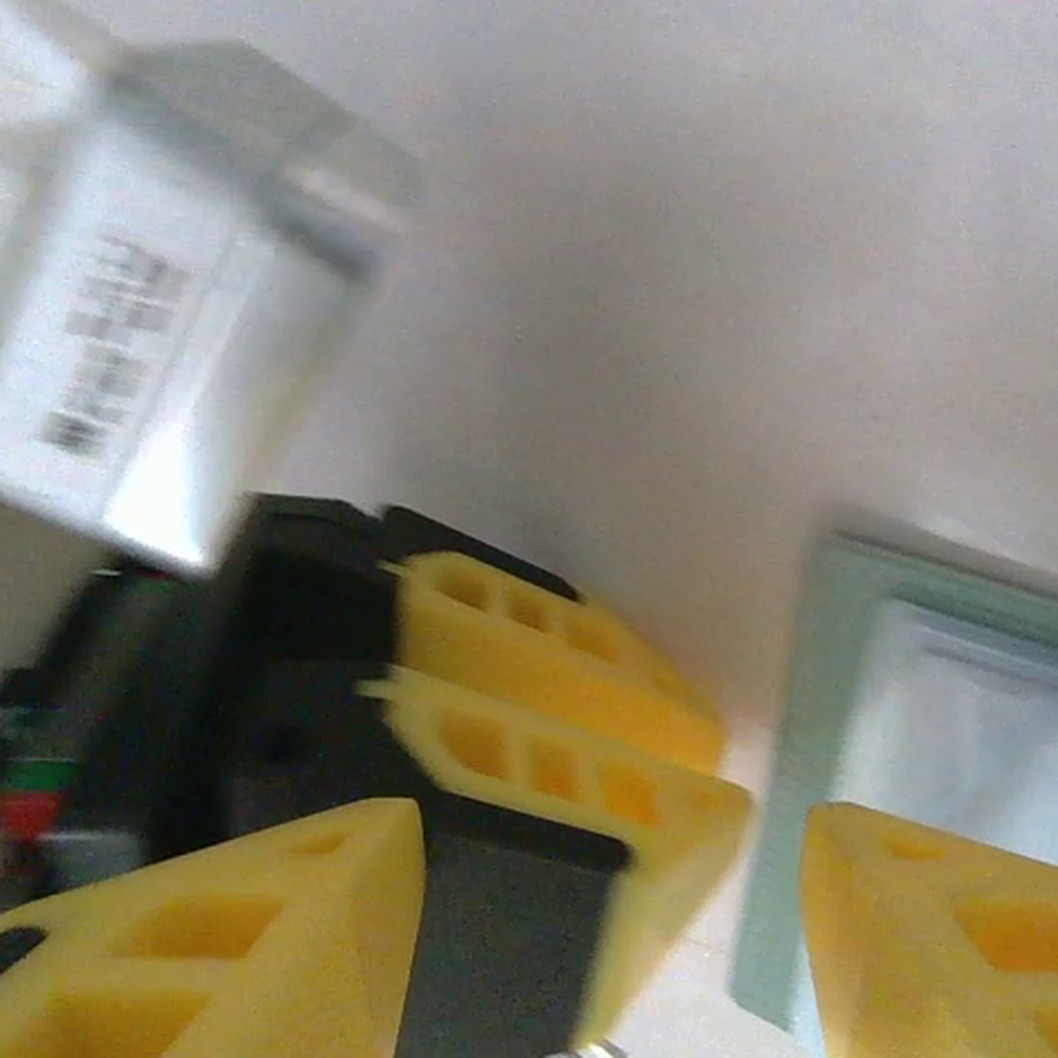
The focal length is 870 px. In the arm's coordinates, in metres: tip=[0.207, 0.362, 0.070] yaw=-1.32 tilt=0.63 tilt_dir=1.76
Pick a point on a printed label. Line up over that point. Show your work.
Printed label: pixel (139, 351)
Spot straight below the gripper: (830, 615)
Error right in the image ≈ -0.037 m
Error up in the image ≈ 0.052 m
Image right, in the arm's axes = (cos(yaw), sin(yaw)) = (cos(-1.32), sin(-1.32)) = (0.248, -0.969)
Image up, in the arm's axes = (-sin(yaw), cos(yaw)) = (0.969, 0.248)
Move = error right · image right + error up · image up = -0.037 · (0.248, -0.969) + 0.052 · (0.969, 0.248) = (0.041, 0.049) m
Goal = tip + move = (0.207, 0.362) + (0.041, 0.049) = (0.248, 0.411) m
Distance to move = √(0.041² + 0.049²) = 0.064 m
Already lined up (within 0.02 m)? 0.064 ≥ 0.02, so no
